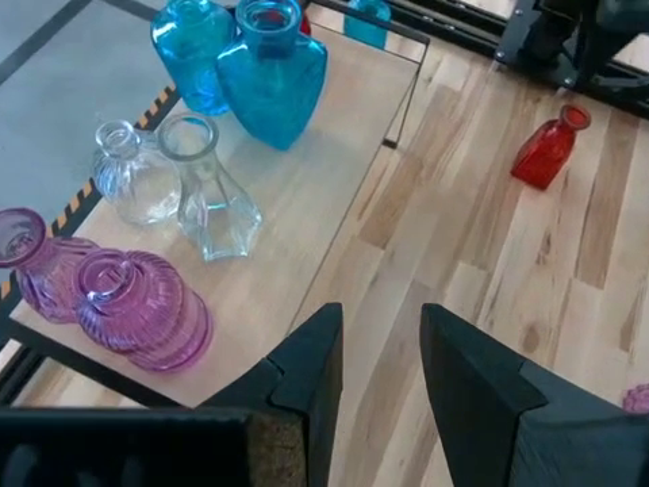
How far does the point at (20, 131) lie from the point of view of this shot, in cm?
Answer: around 159.1 cm
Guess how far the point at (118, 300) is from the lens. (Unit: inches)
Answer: around 9.3 in
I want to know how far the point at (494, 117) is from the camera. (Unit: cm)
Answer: around 62.8 cm
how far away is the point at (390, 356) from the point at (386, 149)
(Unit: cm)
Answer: around 27.9 cm
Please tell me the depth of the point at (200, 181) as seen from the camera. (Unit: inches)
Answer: around 11.4 in
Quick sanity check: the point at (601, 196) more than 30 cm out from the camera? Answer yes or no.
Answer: yes
